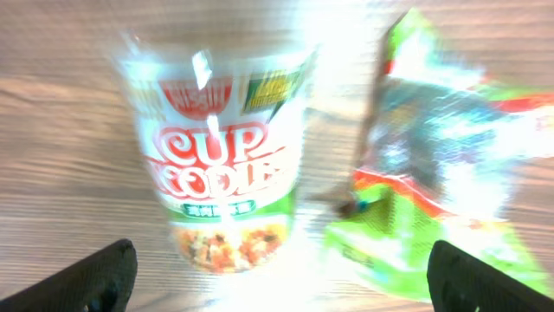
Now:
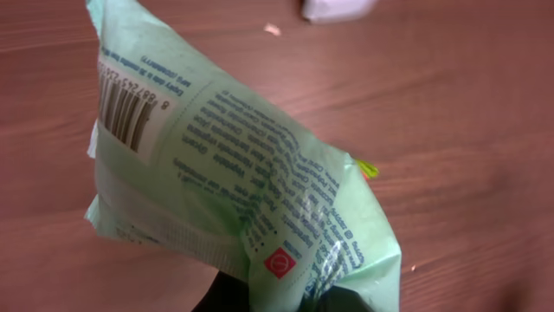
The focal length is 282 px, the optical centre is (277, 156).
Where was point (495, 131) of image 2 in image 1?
out of view
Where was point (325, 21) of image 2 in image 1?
out of view
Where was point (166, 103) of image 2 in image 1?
moved
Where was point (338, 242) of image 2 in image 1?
moved
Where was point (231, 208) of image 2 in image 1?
moved
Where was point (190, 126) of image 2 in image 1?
moved
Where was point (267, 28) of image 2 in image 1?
out of view
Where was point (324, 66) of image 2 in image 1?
out of view
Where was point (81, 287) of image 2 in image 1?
out of view
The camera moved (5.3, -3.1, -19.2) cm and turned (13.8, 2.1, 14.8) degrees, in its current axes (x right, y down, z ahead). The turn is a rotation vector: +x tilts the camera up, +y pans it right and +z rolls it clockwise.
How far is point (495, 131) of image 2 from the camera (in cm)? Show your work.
In image 1: out of view, so can't triangulate
Depth by eye ≈ 43.7 cm
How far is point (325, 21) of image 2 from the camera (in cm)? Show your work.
In image 1: out of view, so can't triangulate
Depth by eye ≈ 38.9 cm
